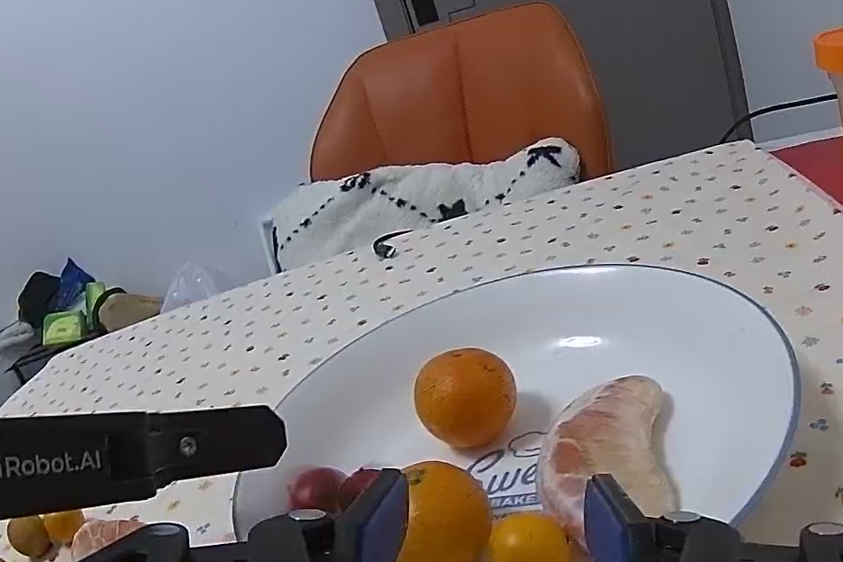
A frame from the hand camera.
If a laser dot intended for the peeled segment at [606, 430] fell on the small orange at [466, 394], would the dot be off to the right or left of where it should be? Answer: left
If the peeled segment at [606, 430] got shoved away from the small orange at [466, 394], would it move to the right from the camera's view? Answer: yes
